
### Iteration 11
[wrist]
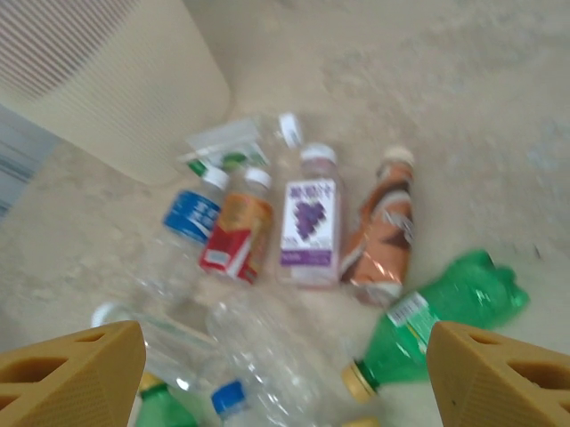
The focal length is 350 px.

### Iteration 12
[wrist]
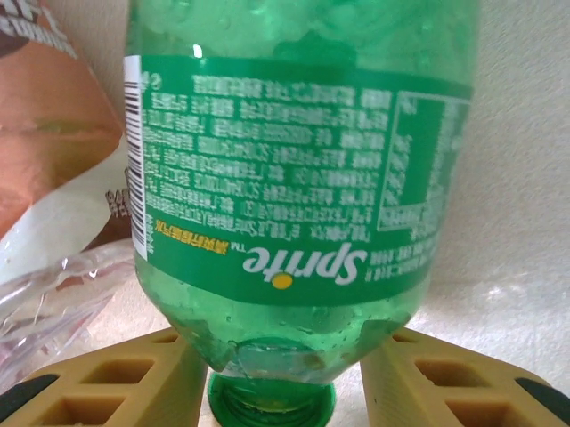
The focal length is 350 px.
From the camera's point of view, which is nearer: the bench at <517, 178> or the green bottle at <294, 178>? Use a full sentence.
Between the bench at <517, 178> and the green bottle at <294, 178>, the one closer to the camera is the green bottle.
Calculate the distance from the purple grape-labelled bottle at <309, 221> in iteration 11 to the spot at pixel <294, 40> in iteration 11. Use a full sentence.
Measured point to point, the purple grape-labelled bottle at <309, 221> in iteration 11 and the spot at pixel <294, 40> in iteration 11 are 0.327 metres apart.
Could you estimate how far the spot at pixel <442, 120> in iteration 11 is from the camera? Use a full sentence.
Relative to the camera, the spot at pixel <442, 120> in iteration 11 sits at a depth of 0.398 metres.
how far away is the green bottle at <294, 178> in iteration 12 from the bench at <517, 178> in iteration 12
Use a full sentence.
Measured in 3D, the distance from the bench at <517, 178> in iteration 12 to the green bottle at <294, 178> in iteration 12 is 0.071 metres.
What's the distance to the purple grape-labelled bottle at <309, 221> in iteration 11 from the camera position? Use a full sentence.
Looking through the camera, the purple grape-labelled bottle at <309, 221> in iteration 11 is about 0.356 metres away.
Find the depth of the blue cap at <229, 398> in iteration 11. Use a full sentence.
Looking through the camera, the blue cap at <229, 398> in iteration 11 is about 0.317 metres away.
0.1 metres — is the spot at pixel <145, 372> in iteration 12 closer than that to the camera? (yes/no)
yes
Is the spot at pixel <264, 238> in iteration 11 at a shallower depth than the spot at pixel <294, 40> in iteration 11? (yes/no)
yes
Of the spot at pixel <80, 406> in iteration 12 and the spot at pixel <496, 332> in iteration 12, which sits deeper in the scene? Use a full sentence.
Of the spot at pixel <80, 406> in iteration 12 and the spot at pixel <496, 332> in iteration 12, the one farther from the camera is the spot at pixel <496, 332> in iteration 12.
